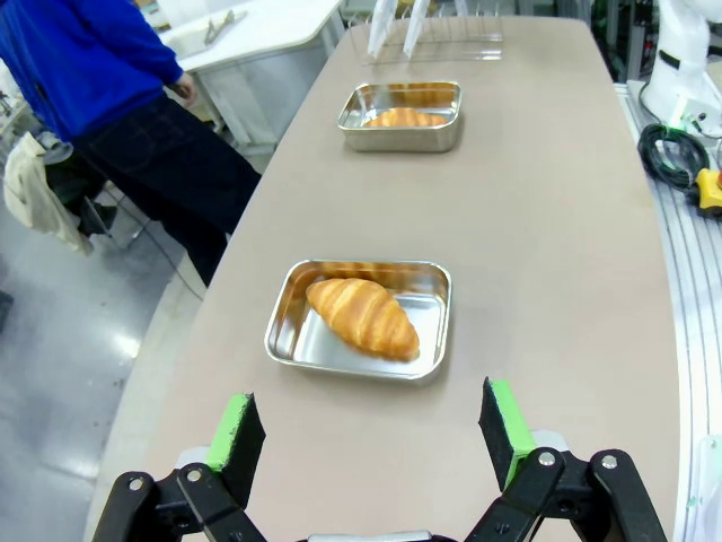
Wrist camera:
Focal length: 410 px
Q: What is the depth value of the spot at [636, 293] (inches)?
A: approx. 15.4 inches
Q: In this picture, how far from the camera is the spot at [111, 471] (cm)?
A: approx. 136.4 centimetres
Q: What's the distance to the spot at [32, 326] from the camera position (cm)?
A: approx. 200.1 centimetres
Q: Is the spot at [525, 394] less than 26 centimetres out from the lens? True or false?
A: false
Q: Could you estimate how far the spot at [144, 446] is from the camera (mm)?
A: approx. 1393 millimetres
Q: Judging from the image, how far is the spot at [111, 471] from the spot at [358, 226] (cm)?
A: approx. 160.6 centimetres
